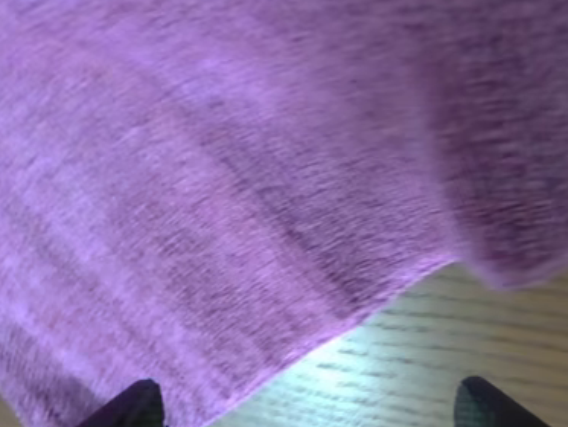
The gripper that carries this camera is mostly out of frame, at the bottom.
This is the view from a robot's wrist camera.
**How far up or down in the gripper frame must the TCP shift to be aligned with the purple cloth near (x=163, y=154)?**
1.3 inches up

**Left or right: where is the purple cloth relative to the jaws?**
left

**Along the viewing direction, how far away is the purple cloth?**
about 5.6 inches

